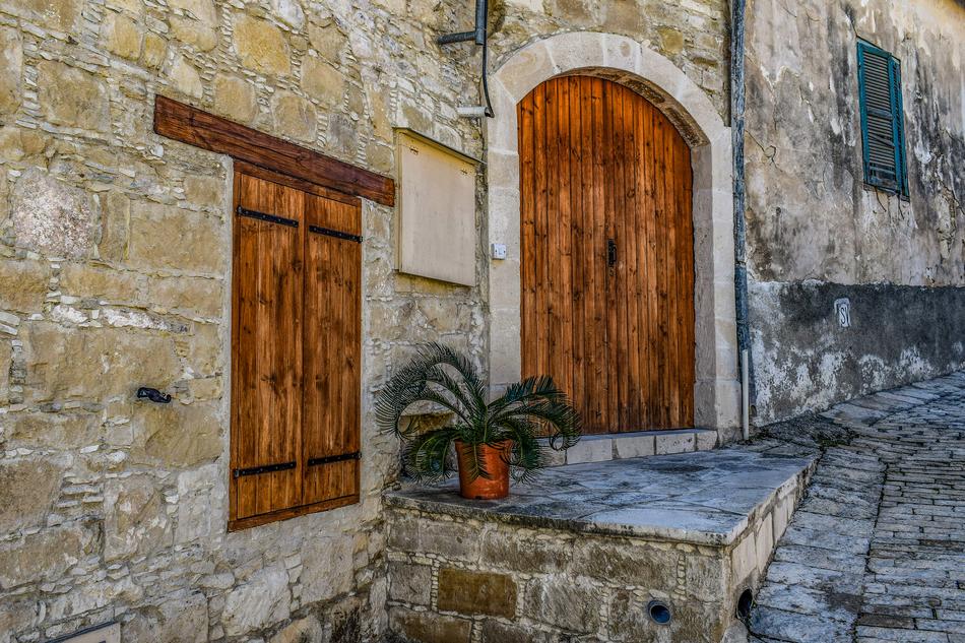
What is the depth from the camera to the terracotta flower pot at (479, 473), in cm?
430.1
